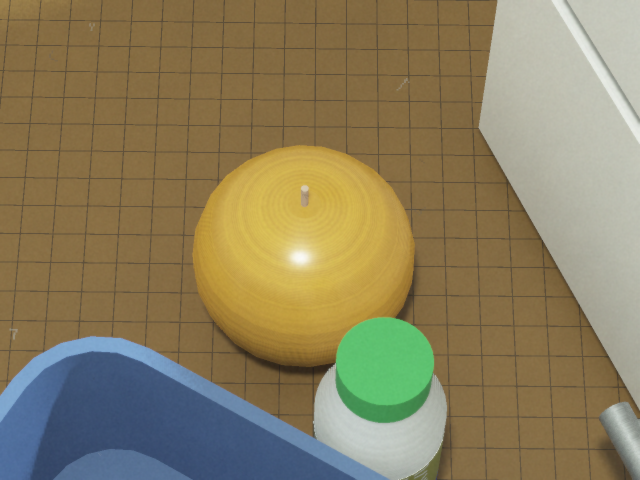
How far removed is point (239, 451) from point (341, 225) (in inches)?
3.32

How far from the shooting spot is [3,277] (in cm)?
76.4

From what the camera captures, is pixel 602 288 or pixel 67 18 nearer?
pixel 602 288

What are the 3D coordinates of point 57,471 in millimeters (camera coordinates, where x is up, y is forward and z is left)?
(-81, 720, 92)

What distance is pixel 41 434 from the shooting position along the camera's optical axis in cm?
68.7

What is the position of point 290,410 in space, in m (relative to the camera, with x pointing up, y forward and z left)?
(-0.061, 0.739, 0.011)

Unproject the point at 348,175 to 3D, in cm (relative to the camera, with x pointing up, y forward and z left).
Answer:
(2.2, 70.9, -1.0)

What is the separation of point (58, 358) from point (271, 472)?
80 millimetres

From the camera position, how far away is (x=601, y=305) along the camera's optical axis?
731 mm

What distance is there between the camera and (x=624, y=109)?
649 mm

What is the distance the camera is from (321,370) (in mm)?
747

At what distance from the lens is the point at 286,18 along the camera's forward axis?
82.5cm

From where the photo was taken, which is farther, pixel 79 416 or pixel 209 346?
pixel 209 346

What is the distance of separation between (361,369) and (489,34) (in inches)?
9.36

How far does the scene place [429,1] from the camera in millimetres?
830

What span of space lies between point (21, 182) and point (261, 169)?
0.12m

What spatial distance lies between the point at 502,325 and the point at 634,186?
0.372ft

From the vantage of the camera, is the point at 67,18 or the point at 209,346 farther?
the point at 67,18

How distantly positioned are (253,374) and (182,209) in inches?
2.95

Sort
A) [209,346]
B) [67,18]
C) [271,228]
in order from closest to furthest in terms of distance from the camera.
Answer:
[271,228] < [209,346] < [67,18]

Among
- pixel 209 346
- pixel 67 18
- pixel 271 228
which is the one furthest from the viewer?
pixel 67 18

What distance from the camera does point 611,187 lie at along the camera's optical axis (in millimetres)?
681

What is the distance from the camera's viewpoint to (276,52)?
0.82m
